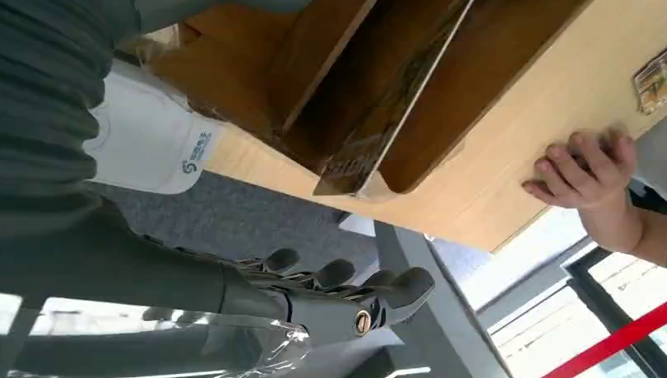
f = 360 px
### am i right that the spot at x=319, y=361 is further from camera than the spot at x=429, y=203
yes

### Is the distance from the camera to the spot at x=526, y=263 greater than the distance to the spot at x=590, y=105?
yes

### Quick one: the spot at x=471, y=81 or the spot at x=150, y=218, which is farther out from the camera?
the spot at x=150, y=218

